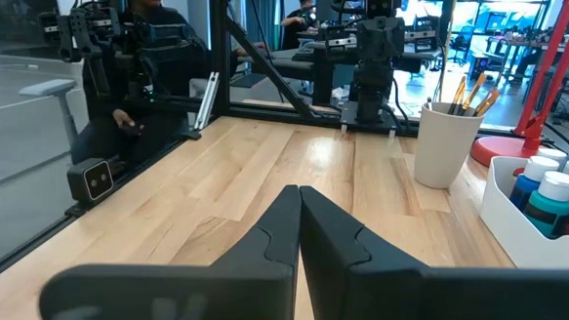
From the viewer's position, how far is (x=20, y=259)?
31.6cm

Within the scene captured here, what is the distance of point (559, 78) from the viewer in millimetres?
554

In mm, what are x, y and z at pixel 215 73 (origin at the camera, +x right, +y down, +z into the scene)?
(-167, -207, 750)

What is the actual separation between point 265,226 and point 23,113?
4.08 metres

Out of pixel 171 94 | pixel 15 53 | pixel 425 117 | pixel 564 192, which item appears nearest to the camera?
pixel 564 192

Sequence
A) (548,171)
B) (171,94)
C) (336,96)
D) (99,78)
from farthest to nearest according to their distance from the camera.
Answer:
(336,96) > (171,94) > (99,78) > (548,171)

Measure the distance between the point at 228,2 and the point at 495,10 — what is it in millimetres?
5580

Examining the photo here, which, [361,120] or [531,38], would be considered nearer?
[361,120]

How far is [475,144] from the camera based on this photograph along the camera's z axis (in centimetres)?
63.8

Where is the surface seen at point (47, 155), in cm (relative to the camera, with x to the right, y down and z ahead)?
(-177.8, -3.2, 228.1)

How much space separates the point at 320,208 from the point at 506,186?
45.4cm

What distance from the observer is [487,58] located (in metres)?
5.03

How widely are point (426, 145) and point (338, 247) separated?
0.47 meters

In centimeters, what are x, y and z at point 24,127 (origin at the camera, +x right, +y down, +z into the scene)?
(-238.4, -30.0, 278.0)

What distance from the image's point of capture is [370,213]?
434 mm

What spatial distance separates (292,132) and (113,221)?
42.7 cm

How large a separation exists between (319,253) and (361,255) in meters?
0.01

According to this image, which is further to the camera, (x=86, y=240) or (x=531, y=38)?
(x=531, y=38)

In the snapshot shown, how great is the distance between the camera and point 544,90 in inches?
22.80

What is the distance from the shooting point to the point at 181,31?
2.975ft

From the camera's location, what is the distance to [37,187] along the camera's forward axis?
1.88 m

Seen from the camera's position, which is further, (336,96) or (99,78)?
(336,96)

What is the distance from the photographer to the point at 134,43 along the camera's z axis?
0.76m
